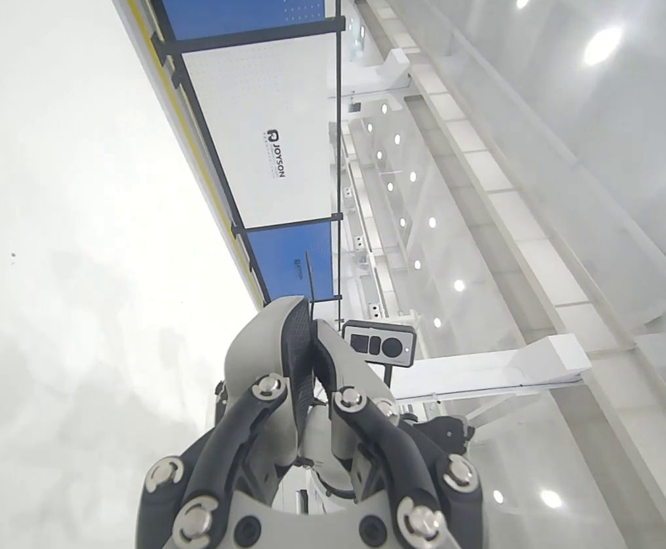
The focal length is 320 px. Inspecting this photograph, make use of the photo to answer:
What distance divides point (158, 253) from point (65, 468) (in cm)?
21.7

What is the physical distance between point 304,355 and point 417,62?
22.390 ft

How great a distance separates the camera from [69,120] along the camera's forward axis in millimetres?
223

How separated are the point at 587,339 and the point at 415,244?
3165 millimetres

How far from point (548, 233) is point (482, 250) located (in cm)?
89.7

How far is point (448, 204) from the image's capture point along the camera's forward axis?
5.17 meters

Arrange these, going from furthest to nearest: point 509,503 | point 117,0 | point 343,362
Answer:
point 509,503 > point 117,0 > point 343,362

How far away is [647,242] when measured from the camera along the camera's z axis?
287.0cm

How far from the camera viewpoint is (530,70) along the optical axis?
12.939 feet

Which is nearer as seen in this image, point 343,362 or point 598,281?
point 343,362

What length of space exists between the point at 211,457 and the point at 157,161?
37.8 cm

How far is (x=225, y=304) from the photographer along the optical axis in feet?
1.71

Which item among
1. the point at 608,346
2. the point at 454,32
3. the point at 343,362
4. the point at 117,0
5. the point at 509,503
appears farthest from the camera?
the point at 454,32

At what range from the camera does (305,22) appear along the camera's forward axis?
6.074 ft

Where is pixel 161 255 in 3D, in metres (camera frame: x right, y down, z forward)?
(-0.192, -0.020, 0.324)

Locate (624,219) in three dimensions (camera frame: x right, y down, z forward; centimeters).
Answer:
(272.4, -49.2, 305.6)

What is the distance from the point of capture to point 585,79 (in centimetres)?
333.3

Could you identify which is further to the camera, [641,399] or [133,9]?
[641,399]

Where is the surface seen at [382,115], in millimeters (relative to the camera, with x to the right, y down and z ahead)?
(996, -3229, 6793)

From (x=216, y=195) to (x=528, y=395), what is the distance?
14.012 ft

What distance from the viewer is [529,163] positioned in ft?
13.49

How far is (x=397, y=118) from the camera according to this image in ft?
21.08

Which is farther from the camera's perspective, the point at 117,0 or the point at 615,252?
the point at 615,252
